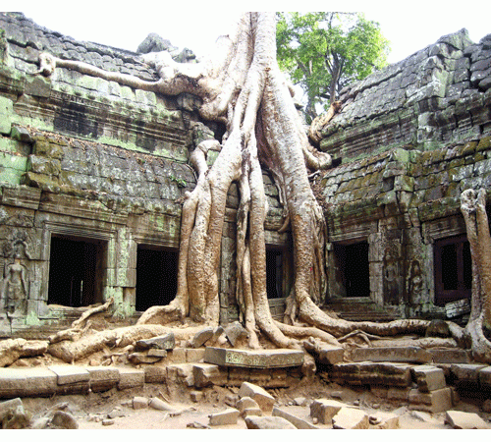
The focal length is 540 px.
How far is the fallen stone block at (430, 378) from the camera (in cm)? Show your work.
Endpoints: (413, 378), (445, 378)
Real size ≈ 32.1 cm
Size in pixels = 445 - 413 = 32 px
Depth = focal length × real size / size in pixels = 540 × 32.1 / 32 = 541.7 cm
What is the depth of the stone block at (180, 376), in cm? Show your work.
Endpoints: (166, 375), (193, 375)
Real size ≈ 30.3 cm
Size in pixels = 193 - 166 = 27 px
Depth = focal length × real size / size in pixels = 540 × 30.3 / 27 = 606.0 cm
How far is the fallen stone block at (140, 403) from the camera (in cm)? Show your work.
Endpoints: (132, 403), (148, 403)
Real size ≈ 16.2 cm
Size in pixels = 148 - 132 = 16 px
Depth = focal length × real size / size in pixels = 540 × 16.2 / 16 = 546.8 cm
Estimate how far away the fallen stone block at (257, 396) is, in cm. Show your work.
Endpoints: (240, 386), (273, 406)
Real size ≈ 38.1 cm
Size in pixels = √((273 - 240)² + (406 - 386)²) = 39 px
Depth = focal length × real size / size in pixels = 540 × 38.1 / 39 = 527.5 cm
